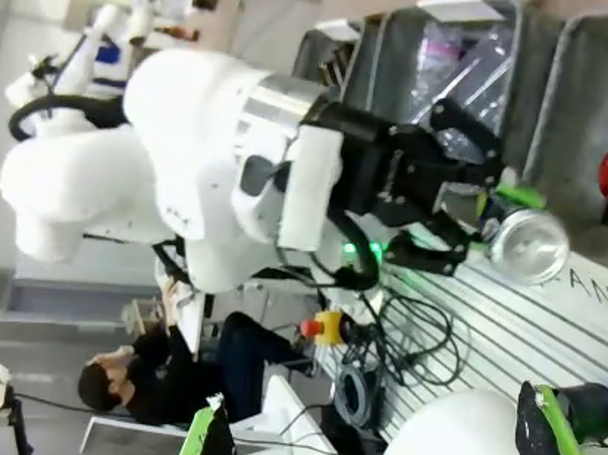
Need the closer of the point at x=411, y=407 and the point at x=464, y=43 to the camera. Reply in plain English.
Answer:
The point at x=464, y=43 is nearer.
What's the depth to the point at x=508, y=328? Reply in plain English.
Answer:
I'd say 0.771m.
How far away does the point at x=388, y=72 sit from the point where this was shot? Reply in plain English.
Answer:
Roughly 0.756m from the viewpoint.
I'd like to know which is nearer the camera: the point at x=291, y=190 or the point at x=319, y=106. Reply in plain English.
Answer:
The point at x=291, y=190, by the look of it.
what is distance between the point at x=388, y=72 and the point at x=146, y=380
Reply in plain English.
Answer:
1.953m or so.
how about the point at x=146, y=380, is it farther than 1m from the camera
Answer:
Yes.
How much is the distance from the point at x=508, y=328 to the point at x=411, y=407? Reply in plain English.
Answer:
I'd say 0.287m.
